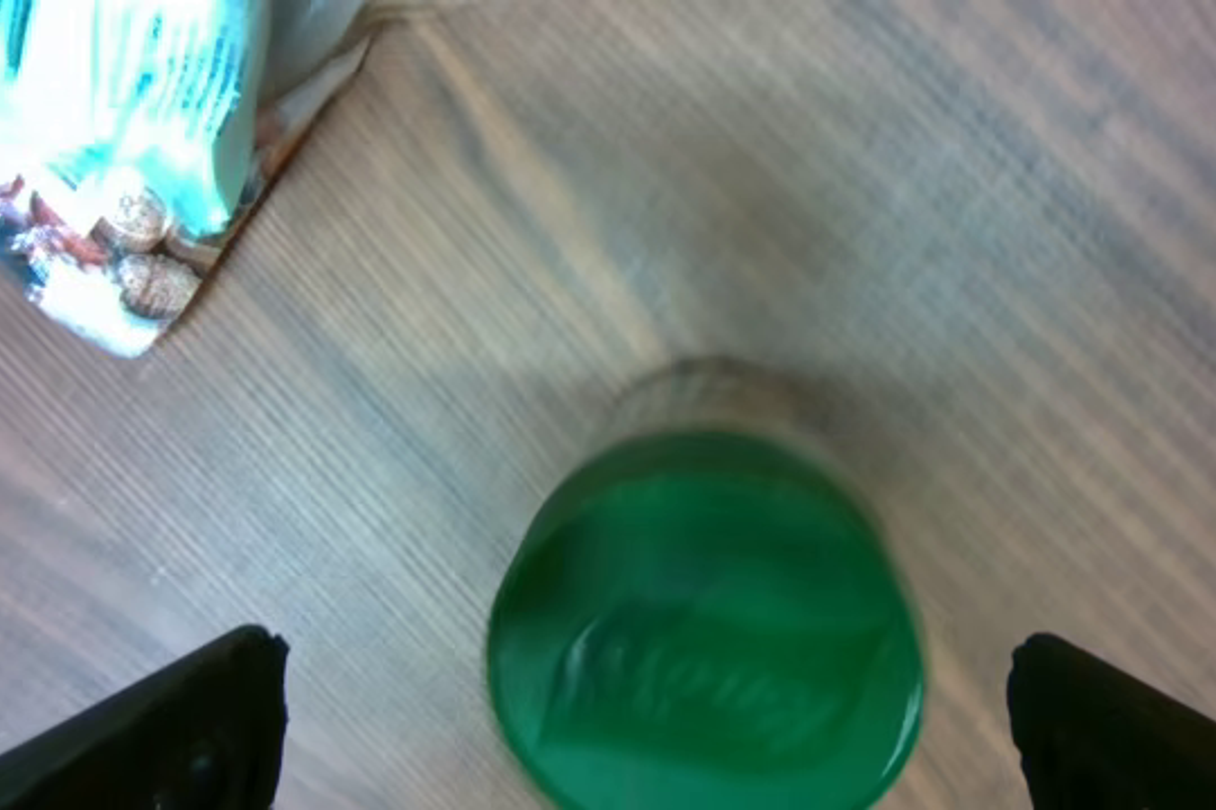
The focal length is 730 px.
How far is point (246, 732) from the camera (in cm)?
8.7
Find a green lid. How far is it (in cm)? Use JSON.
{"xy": [703, 655], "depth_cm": 10.2}
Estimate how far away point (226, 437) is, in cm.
19.6
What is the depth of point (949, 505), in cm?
18.2
